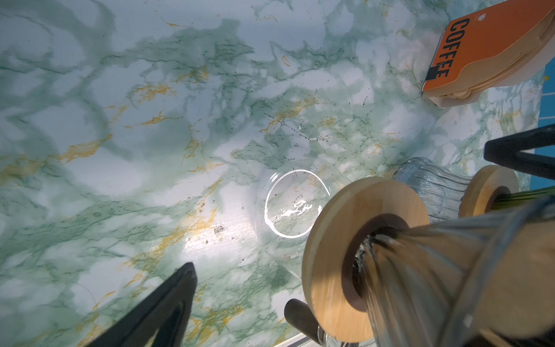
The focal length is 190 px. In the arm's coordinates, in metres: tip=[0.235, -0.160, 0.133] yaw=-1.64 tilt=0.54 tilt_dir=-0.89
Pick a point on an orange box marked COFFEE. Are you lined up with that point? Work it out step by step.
Orange box marked COFFEE: pixel (486, 51)
Where the gripper would land: (239, 199)
Gap right in the picture ~ 0.291 m
Gap up in the picture ~ 0.160 m
Picture right, in the arm's axes = (cos(yaw), sin(yaw)) = (cos(-1.64), sin(-1.64)) = (-0.069, -0.998)
Picture up, in the arm's axes = (-sin(yaw), cos(yaw)) = (0.998, -0.069)
Move = gap right * picture right + gap up * picture up = 0.291 * (-0.069, -0.998) + 0.160 * (0.998, -0.069) = (0.140, -0.301) m
New position = tip + move = (0.235, -0.160) + (0.140, -0.301) = (0.375, -0.461) m
Length of the move = sqrt(0.140**2 + (-0.301)**2) = 0.332 m
Lined up (within 0.02 m)? 0.332 >= 0.02, so no
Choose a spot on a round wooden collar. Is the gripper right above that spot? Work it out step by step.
Round wooden collar: pixel (330, 255)
Where the gripper would land: (239, 199)
Gap right in the picture ~ 0.028 m
Gap up in the picture ~ -0.001 m
Picture right, in the arm's axes = (cos(yaw), sin(yaw)) = (cos(-1.64), sin(-1.64)) = (-0.069, -0.998)
Picture up, in the arm's axes = (-sin(yaw), cos(yaw)) = (0.998, -0.069)
Move = gap right * picture right + gap up * picture up = 0.028 * (-0.069, -0.998) + (-0.001) * (0.998, -0.069) = (-0.003, -0.028) m
New position = tip + move = (0.235, -0.160) + (-0.003, -0.028) = (0.232, -0.188) m
Length of the move = sqrt((-0.003)**2 + (-0.028)**2) = 0.028 m
Lined up (within 0.02 m)? 0.028 >= 0.02, so no
